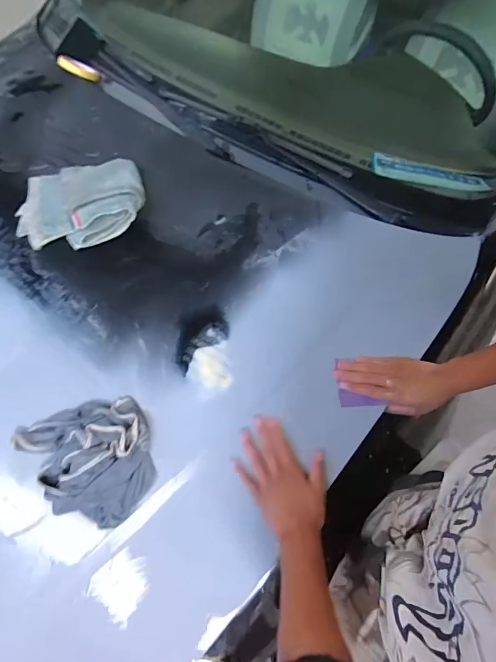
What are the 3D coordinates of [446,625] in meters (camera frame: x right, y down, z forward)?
(0.150, 0.223, 0.298)

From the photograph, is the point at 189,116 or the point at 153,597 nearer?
the point at 153,597

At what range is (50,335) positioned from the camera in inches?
26.14

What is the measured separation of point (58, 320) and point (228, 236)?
13.29 inches

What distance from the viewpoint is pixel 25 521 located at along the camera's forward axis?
0.597 m

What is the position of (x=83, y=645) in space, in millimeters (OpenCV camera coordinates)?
(-224, 427, 535)

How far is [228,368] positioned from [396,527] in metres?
0.328

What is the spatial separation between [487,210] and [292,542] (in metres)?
0.710

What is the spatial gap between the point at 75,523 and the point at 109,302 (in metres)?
0.355

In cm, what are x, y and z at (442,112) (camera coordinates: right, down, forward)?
(60.9, -68.6, 123.7)

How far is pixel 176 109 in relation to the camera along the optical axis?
951mm

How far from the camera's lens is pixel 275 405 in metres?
0.642

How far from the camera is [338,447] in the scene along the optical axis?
0.625 metres

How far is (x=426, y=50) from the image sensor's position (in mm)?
1266

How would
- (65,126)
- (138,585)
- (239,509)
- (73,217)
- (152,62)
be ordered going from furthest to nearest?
(152,62) > (65,126) > (73,217) > (239,509) > (138,585)

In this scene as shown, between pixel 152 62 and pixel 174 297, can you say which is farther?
pixel 152 62

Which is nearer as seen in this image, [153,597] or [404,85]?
[153,597]

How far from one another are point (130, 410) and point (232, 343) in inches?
7.67

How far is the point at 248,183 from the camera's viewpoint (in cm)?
83.9

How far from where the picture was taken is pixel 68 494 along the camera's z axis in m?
0.537

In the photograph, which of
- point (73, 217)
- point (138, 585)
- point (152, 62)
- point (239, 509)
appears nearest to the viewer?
point (138, 585)

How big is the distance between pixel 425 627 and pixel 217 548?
0.389m

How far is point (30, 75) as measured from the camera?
3.230 feet
